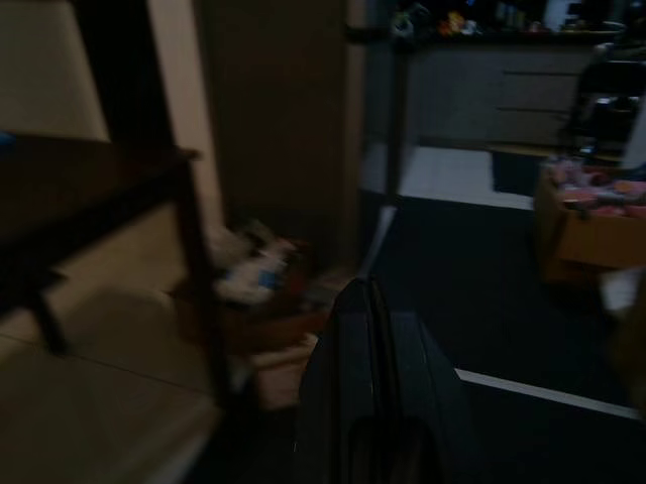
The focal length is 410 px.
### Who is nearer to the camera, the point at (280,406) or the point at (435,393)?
The point at (435,393).

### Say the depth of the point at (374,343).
Around 0.082 metres.

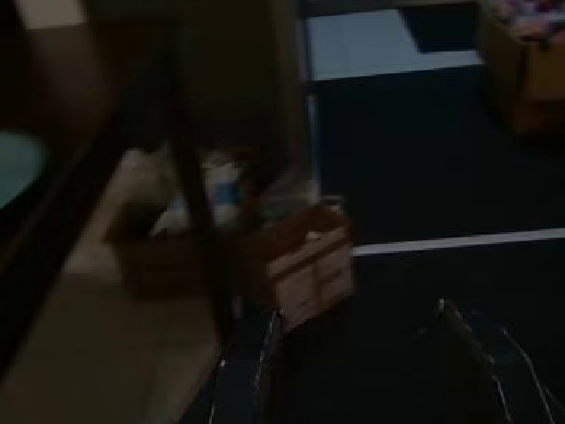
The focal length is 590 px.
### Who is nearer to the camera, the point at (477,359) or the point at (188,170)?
The point at (477,359).

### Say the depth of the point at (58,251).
Around 0.484 metres.

